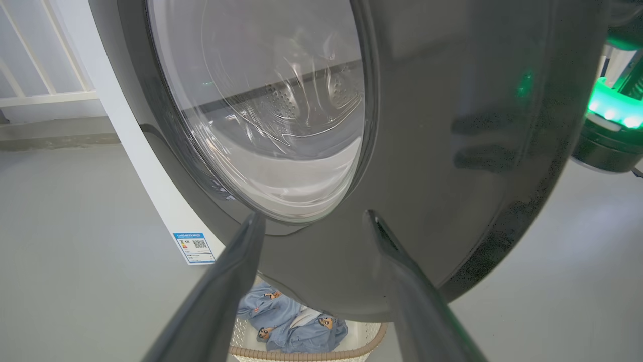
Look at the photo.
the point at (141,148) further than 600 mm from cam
Nope.
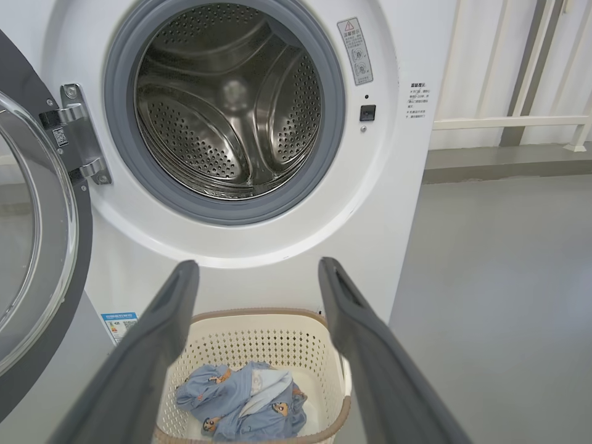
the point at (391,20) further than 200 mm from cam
Yep.
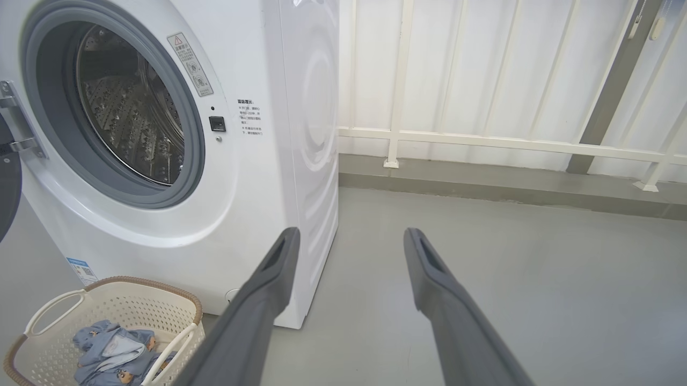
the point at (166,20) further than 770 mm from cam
Nope.
